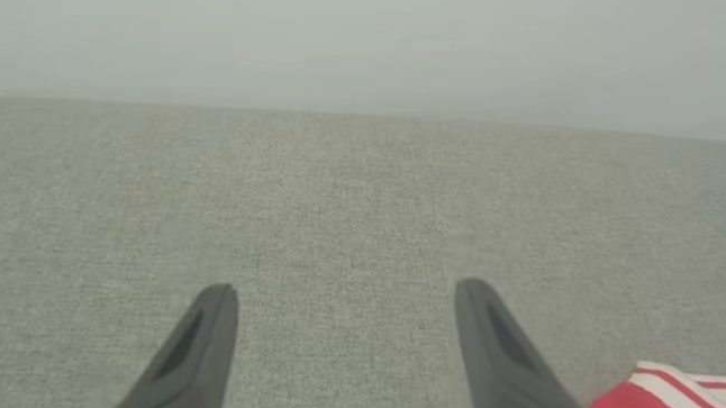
> Which lies at a shorter distance from the camera: point [641, 145] or point [72, 319]? Reply in plain English.
That's point [72, 319].
> Which lies at a shorter distance from the camera: point [76, 83] or point [29, 319]? Reply in plain English.
That's point [29, 319].
> Which lies at a shorter distance from the camera: point [507, 100] or point [200, 229]? Reply in plain English.
That's point [200, 229].
> i need the depth for point [75, 179]
[metres] A rough figure will do. Reply in plain English.
Point [75, 179] sits about 0.31 meters away.
> In the actual world, point [75, 179] is how far from point [641, 145], in metres? A rough figure will do. Reply in plain English.
Approximately 0.39 meters.
> How far apart are point [200, 229] and point [29, 319] in real space, point to point, in metres? A rough figure will do. Reply in plain English.
My estimate is 0.09 meters.
> Roughly how far is point [76, 83] from point [507, 100] in the actual scene, in metres? A rough figure will do. Reply in plain English.
approx 0.45 meters
